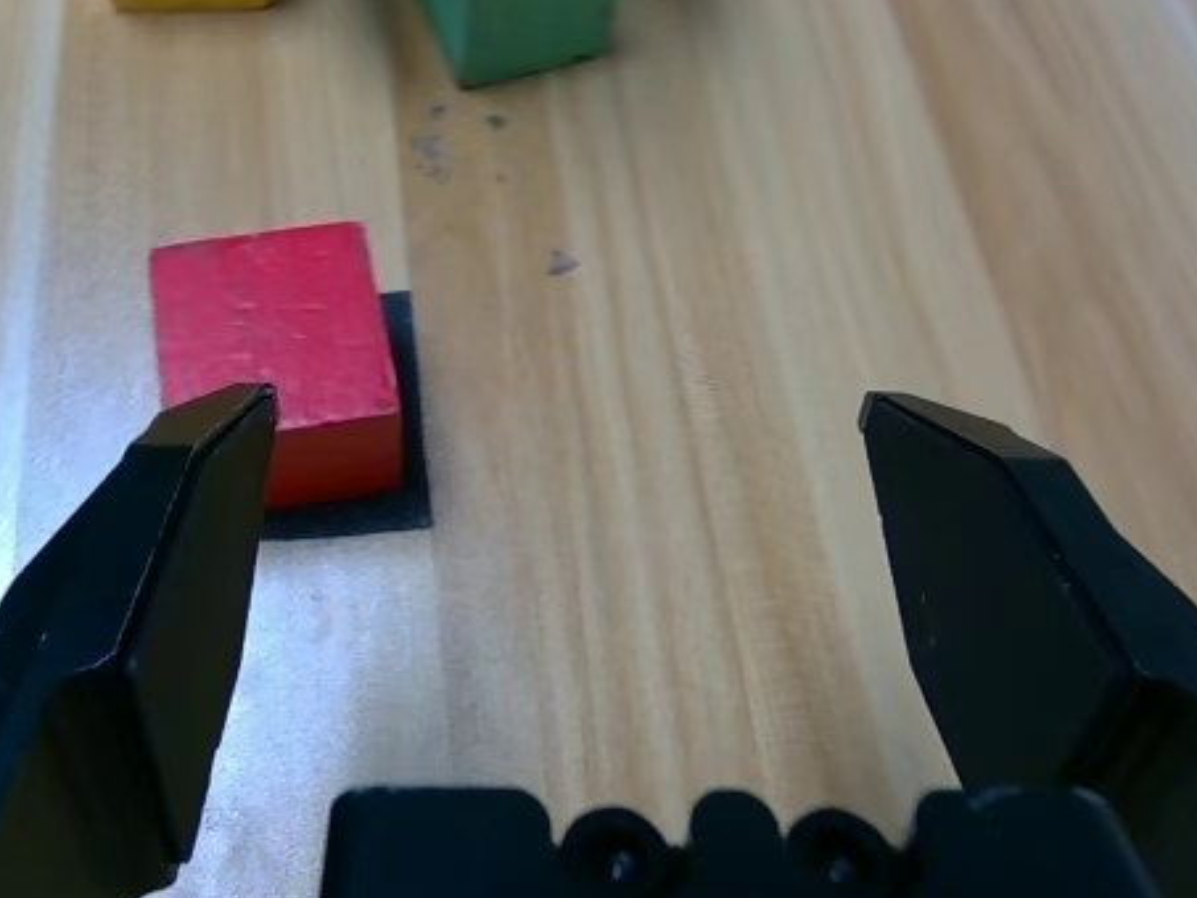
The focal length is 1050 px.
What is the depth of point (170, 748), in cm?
8.8
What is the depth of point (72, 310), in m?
0.21
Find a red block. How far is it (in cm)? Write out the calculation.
Pixel: (270, 347)
Endpoints: (259, 233), (296, 506)
Apparent size = √((296 − 259)² + (506 − 233)²) = 275 px
True size ≈ 5.1 cm
Distance = focal length × true size ÷ apparent size = 1050 × 5.1 ÷ 275 = 19.5 cm
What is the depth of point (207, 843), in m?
0.18
